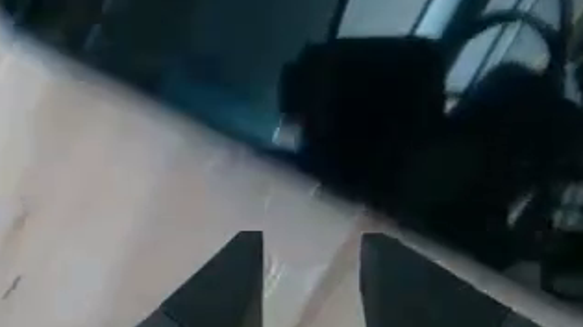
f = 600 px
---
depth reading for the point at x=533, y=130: 129 mm.
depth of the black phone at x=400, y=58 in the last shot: 130 mm.
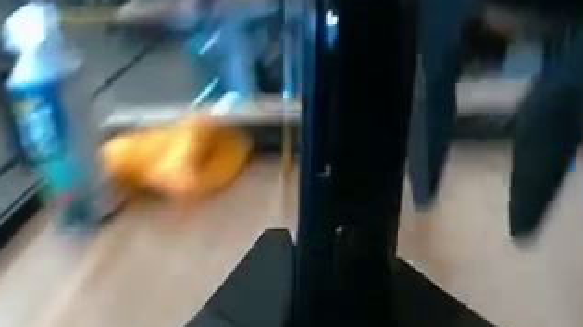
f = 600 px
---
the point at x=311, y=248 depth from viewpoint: 76 mm.
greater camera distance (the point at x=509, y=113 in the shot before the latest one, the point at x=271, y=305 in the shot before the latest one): The point at x=271, y=305 in the shot before the latest one.
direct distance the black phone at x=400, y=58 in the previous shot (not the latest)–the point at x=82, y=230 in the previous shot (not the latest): 91 mm.
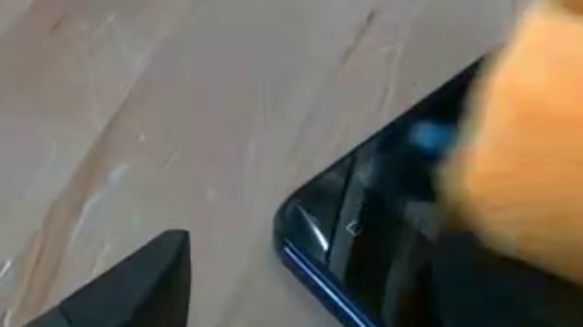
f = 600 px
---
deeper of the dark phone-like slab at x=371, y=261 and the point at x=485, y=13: The point at x=485, y=13.
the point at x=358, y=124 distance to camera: 161 mm.
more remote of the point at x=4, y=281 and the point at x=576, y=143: The point at x=4, y=281.
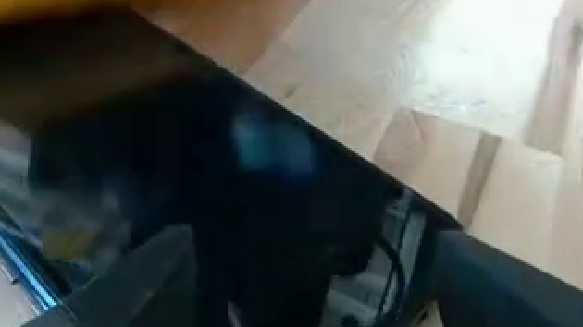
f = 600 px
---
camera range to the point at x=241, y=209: 129 mm.
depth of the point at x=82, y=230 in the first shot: 155 mm.
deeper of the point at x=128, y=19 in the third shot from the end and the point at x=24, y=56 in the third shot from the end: The point at x=128, y=19 in the third shot from the end.
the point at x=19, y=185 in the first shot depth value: 155 mm.
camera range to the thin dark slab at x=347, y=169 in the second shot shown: 73 mm.
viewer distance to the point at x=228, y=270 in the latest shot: 119 mm.
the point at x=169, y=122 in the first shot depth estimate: 149 mm.
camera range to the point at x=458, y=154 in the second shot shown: 662 mm.
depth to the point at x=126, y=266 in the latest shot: 87 mm.
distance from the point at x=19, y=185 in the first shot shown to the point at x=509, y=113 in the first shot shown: 122 mm.
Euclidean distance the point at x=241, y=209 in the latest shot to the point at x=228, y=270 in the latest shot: 16 mm.
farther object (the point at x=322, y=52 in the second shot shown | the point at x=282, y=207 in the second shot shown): The point at x=282, y=207 in the second shot shown.
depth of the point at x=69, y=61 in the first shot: 141 mm.
